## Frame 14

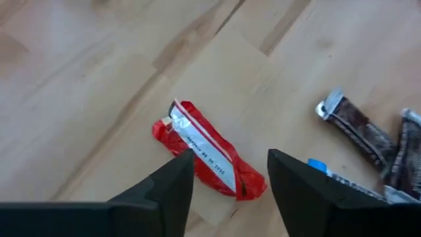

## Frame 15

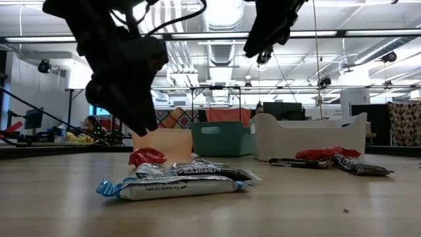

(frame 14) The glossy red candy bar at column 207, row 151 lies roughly 1.1 inches from the fingertips.
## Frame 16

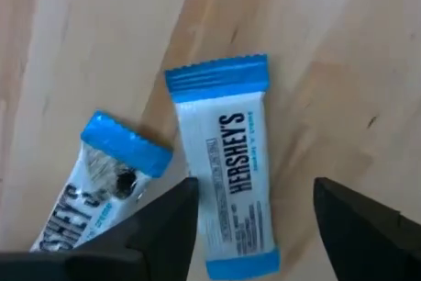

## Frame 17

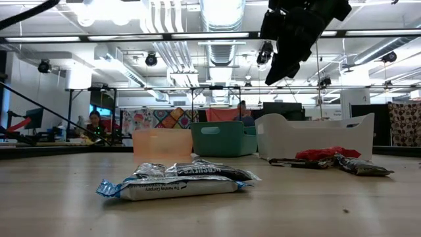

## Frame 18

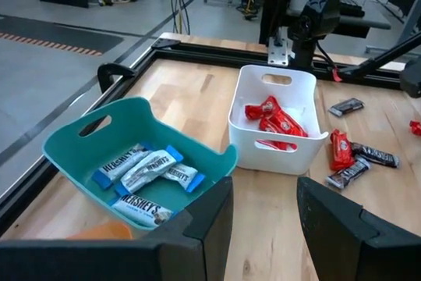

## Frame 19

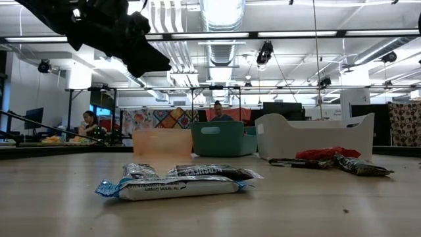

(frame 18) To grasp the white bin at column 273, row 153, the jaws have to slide right.
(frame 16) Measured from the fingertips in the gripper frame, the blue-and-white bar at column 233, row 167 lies 0.3 inches to the left, 0.3 inches up and 0.1 inches forward.
